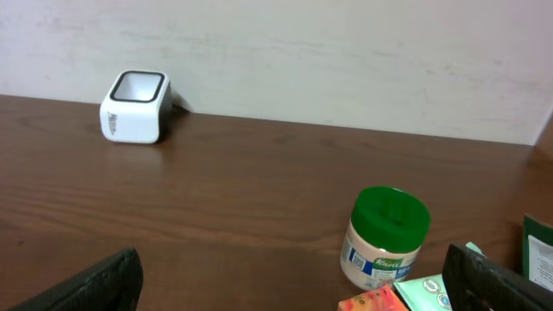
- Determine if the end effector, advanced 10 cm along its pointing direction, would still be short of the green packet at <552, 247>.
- Yes
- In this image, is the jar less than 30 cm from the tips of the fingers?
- Yes
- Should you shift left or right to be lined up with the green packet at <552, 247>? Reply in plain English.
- Right, I think.
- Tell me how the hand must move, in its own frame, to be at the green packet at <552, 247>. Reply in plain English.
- The gripper should go 30.1 cm to the right, 15.5 cm down and 19.7 cm forward.
